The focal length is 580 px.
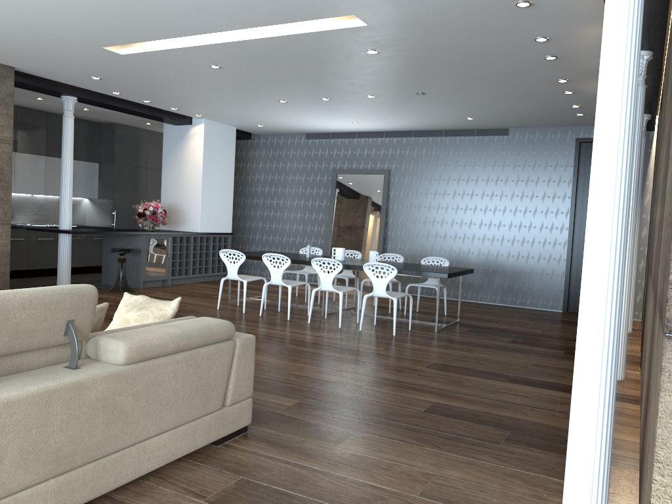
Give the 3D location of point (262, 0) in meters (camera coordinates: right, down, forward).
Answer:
(-0.58, -1.99, 4.61)

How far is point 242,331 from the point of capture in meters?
6.47

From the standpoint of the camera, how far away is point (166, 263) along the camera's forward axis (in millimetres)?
10004

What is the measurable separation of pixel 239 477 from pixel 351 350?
119 inches

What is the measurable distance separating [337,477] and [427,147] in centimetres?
829

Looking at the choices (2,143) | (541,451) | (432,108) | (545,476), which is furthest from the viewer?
(432,108)

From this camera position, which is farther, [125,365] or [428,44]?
[428,44]

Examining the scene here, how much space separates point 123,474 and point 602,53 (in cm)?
284

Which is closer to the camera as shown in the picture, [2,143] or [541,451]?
[541,451]

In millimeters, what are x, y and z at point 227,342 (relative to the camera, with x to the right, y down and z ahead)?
(-602, 504, 3226)

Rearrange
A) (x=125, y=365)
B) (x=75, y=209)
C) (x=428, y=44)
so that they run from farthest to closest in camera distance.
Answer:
(x=75, y=209), (x=428, y=44), (x=125, y=365)

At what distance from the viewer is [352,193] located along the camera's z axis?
1113cm

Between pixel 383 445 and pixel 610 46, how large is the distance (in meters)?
2.37

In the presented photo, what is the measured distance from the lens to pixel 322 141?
1147 centimetres

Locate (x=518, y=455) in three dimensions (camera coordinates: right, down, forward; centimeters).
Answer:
(105, 117, 334)

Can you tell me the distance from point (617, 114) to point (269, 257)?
17.7ft

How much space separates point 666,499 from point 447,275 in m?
5.18

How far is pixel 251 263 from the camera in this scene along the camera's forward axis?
12344 mm

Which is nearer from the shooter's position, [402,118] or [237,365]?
[237,365]

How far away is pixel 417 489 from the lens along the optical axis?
2.85m

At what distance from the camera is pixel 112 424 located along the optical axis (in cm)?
254

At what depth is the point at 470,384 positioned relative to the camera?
4785 millimetres

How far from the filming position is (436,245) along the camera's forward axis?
1044 cm
